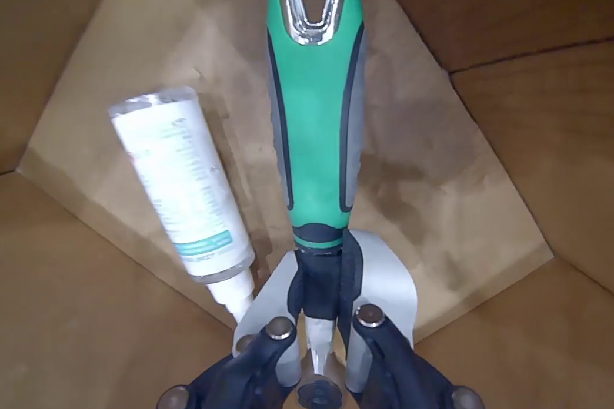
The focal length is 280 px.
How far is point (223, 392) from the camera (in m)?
0.066
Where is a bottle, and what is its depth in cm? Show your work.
Location: (163, 130)
Endpoints: (160, 219), (231, 191)
Apparent size = sqrt((231 - 160)**2 + (219 - 191)**2) = 76 px
Physical size ~ 3.8 cm
Distance = focal length * physical size / apparent size = 280 * 3.8 / 76 = 14.0 cm
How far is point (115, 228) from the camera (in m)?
0.181
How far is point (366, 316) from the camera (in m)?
0.084
